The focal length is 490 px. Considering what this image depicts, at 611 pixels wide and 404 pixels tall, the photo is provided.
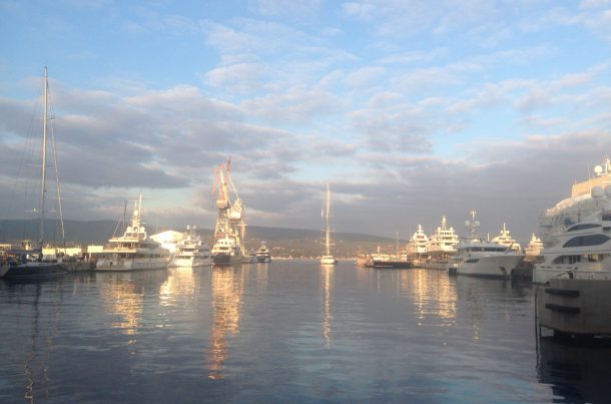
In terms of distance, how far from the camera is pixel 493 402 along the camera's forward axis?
1512 centimetres

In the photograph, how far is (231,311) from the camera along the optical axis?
37.0 meters

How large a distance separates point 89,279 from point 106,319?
53.1m

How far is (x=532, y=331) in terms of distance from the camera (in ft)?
93.7

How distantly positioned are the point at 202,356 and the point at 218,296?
97.3 feet

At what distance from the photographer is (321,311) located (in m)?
37.7

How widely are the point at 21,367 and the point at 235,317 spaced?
16.1m

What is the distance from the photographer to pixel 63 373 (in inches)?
702

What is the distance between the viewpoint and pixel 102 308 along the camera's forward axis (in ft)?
124

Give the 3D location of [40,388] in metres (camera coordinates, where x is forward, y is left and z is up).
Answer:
(15.91, 8.58, -6.03)

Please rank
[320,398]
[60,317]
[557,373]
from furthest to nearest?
1. [60,317]
2. [557,373]
3. [320,398]

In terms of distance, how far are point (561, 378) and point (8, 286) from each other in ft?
206

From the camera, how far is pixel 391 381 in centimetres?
1739

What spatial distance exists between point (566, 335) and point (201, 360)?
18741mm

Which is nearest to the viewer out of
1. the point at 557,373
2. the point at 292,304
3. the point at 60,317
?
the point at 557,373

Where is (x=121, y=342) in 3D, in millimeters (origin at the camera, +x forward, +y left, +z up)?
(23703, 8866, -6764)

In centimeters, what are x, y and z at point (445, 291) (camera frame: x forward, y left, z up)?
(6166, -1753, -1119)

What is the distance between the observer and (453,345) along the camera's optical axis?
79.5 ft

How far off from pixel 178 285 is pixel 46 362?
48.4 metres

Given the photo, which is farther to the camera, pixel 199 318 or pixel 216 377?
pixel 199 318

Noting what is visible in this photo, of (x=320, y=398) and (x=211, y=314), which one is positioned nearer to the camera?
(x=320, y=398)

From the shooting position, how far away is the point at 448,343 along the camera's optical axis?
2473 cm

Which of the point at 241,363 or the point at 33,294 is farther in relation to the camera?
the point at 33,294
